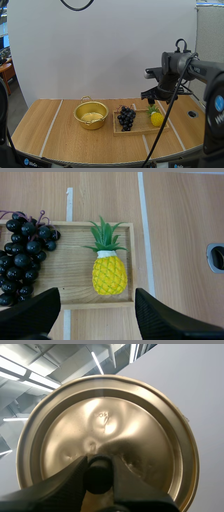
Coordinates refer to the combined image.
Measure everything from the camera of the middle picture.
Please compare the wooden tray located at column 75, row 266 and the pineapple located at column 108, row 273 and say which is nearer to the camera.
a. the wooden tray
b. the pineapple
b. the pineapple

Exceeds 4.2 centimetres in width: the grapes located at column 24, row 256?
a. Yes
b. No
b. No

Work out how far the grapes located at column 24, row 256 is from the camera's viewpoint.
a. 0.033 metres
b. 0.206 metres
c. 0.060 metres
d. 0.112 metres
b. 0.206 metres

